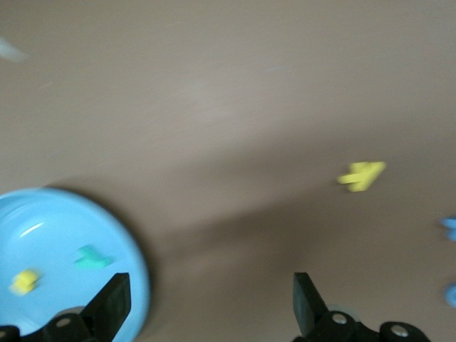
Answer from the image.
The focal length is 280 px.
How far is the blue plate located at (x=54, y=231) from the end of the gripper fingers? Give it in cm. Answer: That's about 20.4 cm.
